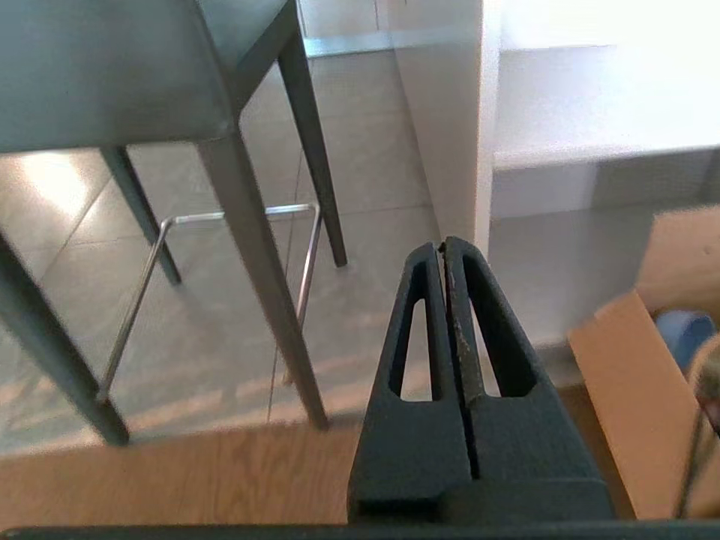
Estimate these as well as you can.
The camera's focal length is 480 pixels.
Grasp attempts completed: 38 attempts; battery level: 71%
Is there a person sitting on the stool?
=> No, nobody is sitting on the stool.
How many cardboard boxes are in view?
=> One
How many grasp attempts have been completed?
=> 38 attempts
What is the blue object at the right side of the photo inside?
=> The blue object is inside an open cardboard box.
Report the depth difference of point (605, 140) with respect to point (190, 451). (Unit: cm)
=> -31.0 cm
